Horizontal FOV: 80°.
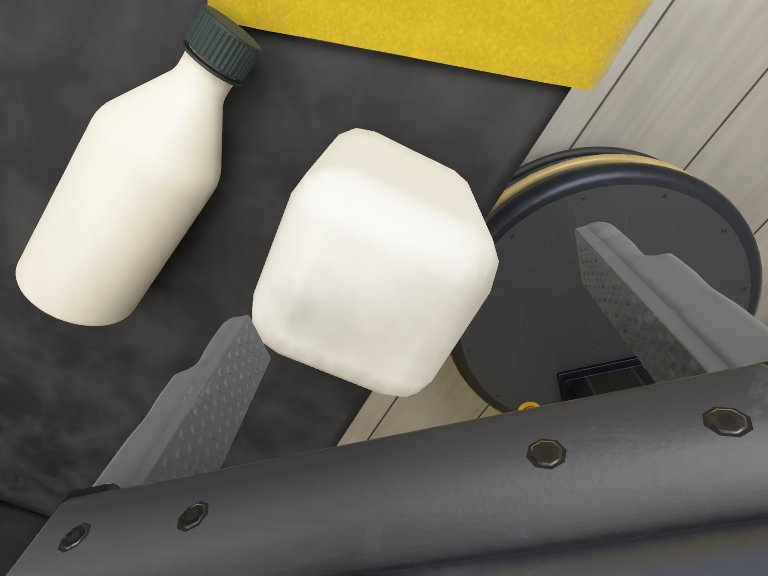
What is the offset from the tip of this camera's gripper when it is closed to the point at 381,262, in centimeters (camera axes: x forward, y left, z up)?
(1.4, 0.9, 1.3)

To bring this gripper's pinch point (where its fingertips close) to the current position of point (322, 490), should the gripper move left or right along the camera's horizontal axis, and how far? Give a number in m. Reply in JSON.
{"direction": "left", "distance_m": 0.017}

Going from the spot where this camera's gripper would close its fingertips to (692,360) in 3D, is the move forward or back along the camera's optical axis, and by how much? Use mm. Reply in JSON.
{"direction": "back", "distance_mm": 74}

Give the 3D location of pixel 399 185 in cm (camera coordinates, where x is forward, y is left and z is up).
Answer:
(18.0, -0.6, 4.0)

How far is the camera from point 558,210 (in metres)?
0.78

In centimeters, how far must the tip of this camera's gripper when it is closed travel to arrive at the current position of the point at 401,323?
2.8

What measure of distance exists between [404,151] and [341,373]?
0.12m

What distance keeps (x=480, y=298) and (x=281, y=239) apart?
0.266ft

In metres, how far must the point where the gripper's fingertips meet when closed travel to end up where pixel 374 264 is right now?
0.02

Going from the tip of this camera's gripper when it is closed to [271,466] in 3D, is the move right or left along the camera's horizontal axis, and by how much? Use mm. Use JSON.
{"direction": "left", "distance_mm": 26}

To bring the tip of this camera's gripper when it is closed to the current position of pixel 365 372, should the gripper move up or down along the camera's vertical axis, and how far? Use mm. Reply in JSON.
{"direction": "down", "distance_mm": 32}

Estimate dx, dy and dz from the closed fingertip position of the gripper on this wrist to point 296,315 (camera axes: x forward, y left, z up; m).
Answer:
(0.026, 0.043, -0.007)

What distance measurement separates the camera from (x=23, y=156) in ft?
0.95

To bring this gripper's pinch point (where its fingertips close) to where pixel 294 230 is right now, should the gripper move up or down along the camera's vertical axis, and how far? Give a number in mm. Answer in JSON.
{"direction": "up", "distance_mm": 25}

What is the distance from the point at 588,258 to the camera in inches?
5.16

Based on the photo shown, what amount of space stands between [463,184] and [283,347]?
0.420ft

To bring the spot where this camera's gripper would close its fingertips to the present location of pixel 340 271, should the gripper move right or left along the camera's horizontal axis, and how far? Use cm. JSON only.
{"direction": "left", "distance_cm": 2.5}

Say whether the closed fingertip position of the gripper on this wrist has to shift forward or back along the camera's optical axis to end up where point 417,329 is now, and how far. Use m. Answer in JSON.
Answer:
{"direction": "forward", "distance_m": 0.026}

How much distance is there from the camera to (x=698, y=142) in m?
0.96

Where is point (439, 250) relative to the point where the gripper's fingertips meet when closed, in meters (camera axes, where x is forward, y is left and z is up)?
(0.013, -0.012, 0.018)
